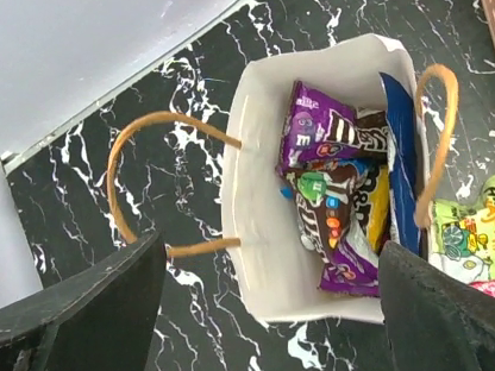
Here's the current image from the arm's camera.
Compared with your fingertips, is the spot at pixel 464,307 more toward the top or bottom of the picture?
bottom
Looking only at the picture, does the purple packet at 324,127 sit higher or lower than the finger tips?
higher
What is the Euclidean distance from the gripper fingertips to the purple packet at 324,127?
17.1 cm
